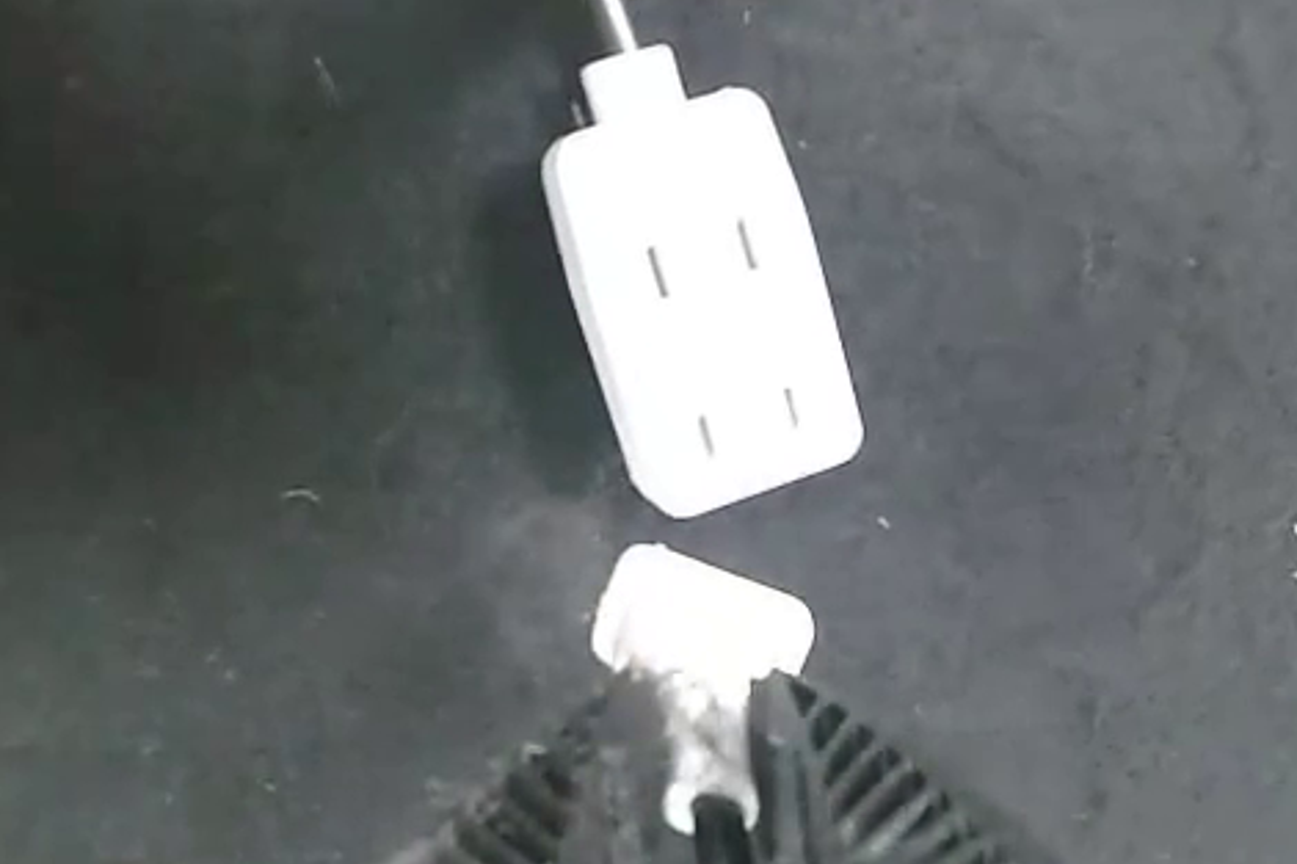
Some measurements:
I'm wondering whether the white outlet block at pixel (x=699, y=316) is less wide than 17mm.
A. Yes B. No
B
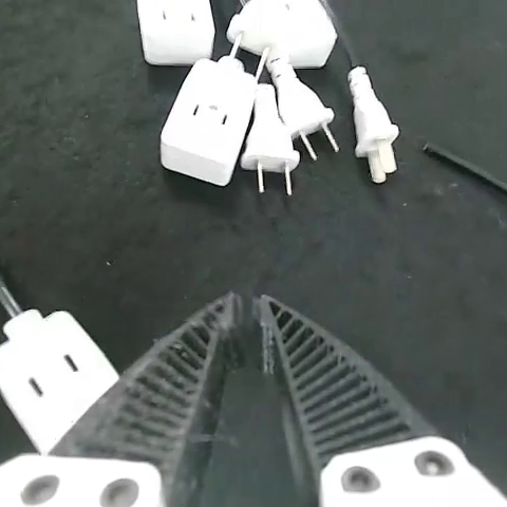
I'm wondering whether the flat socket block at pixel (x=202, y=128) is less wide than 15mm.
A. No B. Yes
A
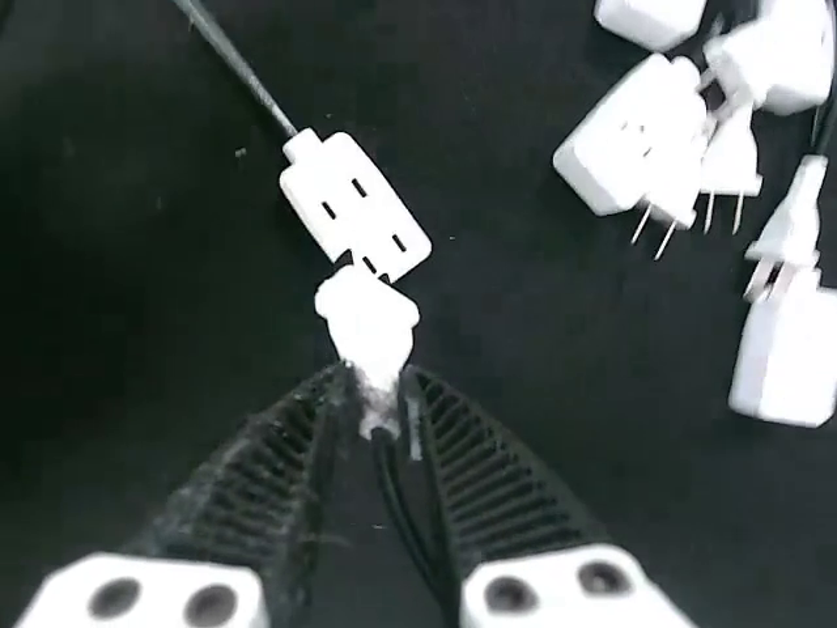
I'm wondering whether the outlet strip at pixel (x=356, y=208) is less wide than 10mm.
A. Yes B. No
B
